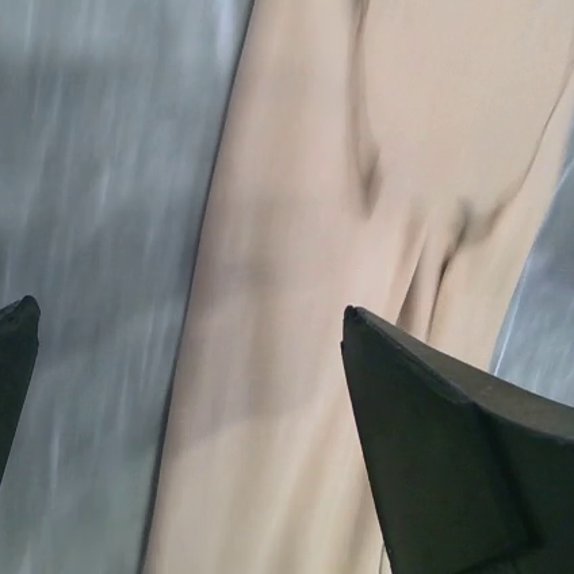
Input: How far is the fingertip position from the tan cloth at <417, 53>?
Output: 6.9 inches
